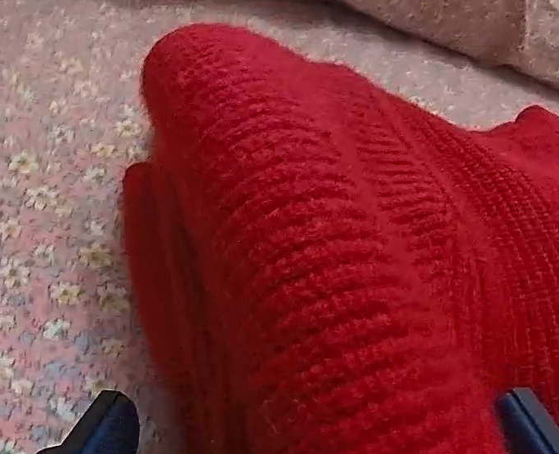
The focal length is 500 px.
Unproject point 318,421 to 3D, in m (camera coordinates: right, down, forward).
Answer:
(0.006, 0.031, 0.076)

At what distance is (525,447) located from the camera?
0.09 meters

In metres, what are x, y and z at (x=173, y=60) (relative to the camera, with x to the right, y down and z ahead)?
(-0.029, -0.046, 0.131)

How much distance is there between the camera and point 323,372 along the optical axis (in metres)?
0.08

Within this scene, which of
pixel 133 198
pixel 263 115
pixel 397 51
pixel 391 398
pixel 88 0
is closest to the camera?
pixel 391 398

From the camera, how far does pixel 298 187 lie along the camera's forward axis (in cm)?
9.9

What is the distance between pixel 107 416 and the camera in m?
0.10

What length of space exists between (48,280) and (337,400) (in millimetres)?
108

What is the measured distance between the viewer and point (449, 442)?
0.07 meters

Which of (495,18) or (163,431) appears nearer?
(163,431)

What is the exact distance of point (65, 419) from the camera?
0.12 m

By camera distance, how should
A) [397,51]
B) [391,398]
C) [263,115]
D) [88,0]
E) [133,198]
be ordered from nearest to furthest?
[391,398] < [263,115] < [133,198] < [88,0] < [397,51]

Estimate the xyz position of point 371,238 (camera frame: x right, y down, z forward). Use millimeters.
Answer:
(17, 2, 94)

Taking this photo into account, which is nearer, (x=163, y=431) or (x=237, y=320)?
(x=237, y=320)

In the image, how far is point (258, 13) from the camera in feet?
1.07

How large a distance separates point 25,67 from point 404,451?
0.741ft

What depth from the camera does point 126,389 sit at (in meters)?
0.13

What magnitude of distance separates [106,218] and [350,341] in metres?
0.12

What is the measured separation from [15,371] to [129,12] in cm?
22.4

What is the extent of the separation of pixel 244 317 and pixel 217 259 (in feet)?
0.05

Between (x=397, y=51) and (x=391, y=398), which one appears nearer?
(x=391, y=398)

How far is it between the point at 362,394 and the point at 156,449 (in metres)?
0.07

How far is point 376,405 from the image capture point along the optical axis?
74 mm
